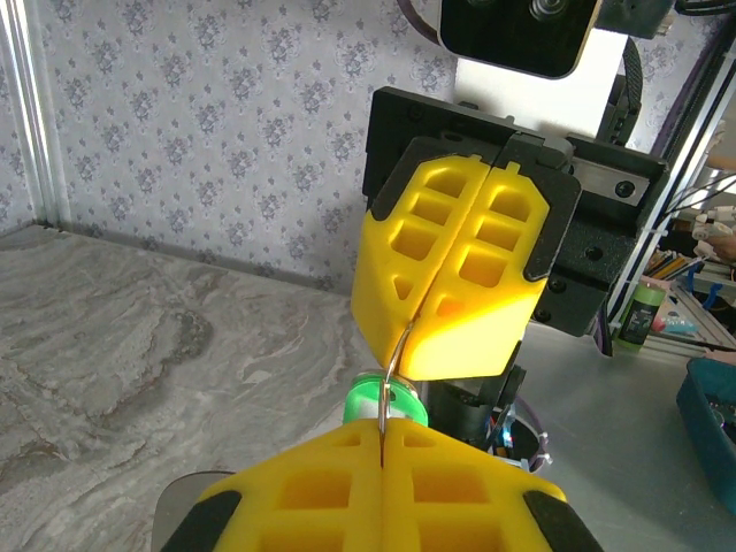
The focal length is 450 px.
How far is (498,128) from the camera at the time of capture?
146mm

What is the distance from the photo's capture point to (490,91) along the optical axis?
0.157 m

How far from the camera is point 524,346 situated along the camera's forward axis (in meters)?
0.713

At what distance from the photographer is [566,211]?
12.2cm

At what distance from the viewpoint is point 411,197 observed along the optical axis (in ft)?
0.409

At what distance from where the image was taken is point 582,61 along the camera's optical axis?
0.143 meters

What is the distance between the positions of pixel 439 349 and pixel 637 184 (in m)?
0.093

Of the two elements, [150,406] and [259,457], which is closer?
[259,457]

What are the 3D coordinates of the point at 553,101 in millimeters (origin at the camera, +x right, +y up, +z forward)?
(61, 59, 152)

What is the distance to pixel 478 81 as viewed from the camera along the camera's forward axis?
6.15 inches

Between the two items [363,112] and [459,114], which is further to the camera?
[363,112]

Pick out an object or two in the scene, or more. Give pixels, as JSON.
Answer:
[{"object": "keyring", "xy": [395, 357]}]

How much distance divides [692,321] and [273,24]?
930 mm

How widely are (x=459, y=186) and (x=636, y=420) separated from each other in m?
0.610

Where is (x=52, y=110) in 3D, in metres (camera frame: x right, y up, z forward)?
(-0.557, 0.287, 0.773)

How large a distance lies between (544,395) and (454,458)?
600 mm

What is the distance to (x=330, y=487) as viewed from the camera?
72 mm

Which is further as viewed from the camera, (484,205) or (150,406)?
(150,406)
